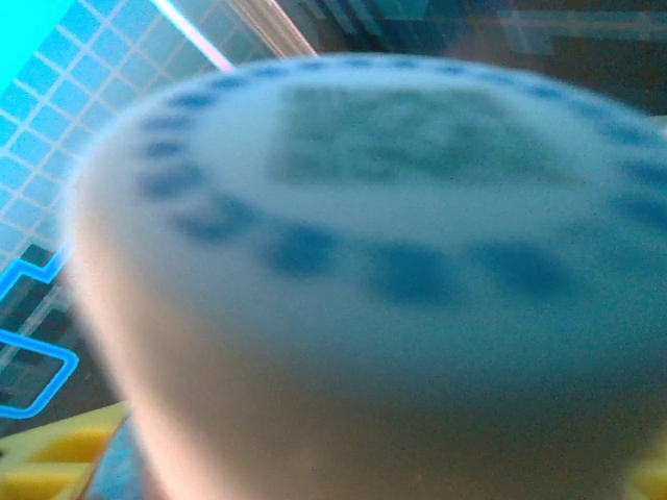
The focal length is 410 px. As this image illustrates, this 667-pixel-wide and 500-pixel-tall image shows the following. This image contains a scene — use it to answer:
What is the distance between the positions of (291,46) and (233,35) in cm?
7.4

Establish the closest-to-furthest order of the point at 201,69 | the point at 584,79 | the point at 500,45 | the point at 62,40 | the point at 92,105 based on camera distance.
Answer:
the point at 584,79, the point at 500,45, the point at 62,40, the point at 92,105, the point at 201,69

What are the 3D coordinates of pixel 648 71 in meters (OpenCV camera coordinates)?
(0.167, -0.097, 0.215)

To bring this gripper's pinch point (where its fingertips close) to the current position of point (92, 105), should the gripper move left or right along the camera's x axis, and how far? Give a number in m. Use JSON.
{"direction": "left", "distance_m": 0.289}

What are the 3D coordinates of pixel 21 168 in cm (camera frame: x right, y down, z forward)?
(-36.8, -10.1, 47.3)

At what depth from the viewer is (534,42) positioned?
255 mm

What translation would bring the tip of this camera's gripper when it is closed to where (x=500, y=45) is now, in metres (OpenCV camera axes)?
(0.113, -0.179, 0.187)

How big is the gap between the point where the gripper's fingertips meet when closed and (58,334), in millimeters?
635

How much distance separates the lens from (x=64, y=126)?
18.72 inches

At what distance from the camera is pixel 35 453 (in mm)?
62

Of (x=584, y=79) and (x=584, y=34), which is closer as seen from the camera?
(x=584, y=34)

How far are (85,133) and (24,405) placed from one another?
1.378ft

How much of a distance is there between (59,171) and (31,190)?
3.9cm

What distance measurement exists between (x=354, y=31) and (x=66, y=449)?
1.454ft

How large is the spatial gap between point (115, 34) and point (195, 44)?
89 mm

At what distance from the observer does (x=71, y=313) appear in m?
0.576

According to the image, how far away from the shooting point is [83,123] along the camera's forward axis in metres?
0.483

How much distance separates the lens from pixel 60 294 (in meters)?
0.558

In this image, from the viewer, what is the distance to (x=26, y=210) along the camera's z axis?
0.495 m

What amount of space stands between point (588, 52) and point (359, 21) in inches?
9.05

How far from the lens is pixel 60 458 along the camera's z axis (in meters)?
0.067

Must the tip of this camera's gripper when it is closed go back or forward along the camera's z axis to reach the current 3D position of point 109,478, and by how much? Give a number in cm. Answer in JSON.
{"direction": "back", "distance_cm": 3.5}

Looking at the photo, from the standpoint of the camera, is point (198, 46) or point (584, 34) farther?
point (198, 46)

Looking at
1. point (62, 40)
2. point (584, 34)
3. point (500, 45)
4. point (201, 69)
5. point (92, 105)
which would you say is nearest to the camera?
point (584, 34)

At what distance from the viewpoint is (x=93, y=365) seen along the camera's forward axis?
0.626m

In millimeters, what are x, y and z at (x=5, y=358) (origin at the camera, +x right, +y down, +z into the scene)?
(-457, 145, 560)

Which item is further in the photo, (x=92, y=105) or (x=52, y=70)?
(x=92, y=105)
